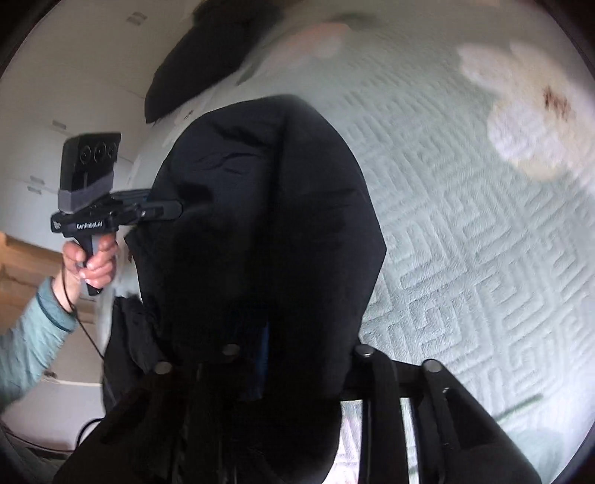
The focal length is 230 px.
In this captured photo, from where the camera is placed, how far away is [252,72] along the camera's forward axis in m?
0.219

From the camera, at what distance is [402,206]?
0.414 ft

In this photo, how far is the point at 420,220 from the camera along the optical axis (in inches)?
4.65

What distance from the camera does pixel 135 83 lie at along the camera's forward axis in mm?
851

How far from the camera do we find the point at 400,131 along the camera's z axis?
0.130 m

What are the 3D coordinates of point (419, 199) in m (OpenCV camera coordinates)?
(0.074, -0.028, 0.121)

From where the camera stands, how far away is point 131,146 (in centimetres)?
103.3

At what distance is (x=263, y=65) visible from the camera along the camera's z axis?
209mm

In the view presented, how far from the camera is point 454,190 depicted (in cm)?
10.8

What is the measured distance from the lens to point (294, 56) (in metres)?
0.180
